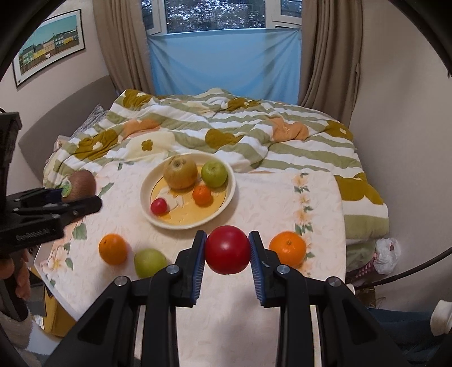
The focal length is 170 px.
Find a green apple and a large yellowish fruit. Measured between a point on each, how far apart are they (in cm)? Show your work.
Green apple: pixel (215, 174), depth ≈ 32.8 cm
Large yellowish fruit: pixel (180, 172), depth ≈ 32.5 cm
Offset across the image ≈ 6.7 cm
Depth offset = 32.8 − 32.5 = 0.3 cm
Distance = √(offset across the image² + depth offset²) = √(6.7² + 0.3²) = 6.7 cm
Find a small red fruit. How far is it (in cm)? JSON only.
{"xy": [159, 206], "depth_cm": 30.9}
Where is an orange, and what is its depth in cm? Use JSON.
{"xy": [287, 248], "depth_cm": 23.2}
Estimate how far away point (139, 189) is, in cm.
32.9
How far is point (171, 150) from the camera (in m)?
0.775
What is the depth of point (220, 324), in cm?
19.9
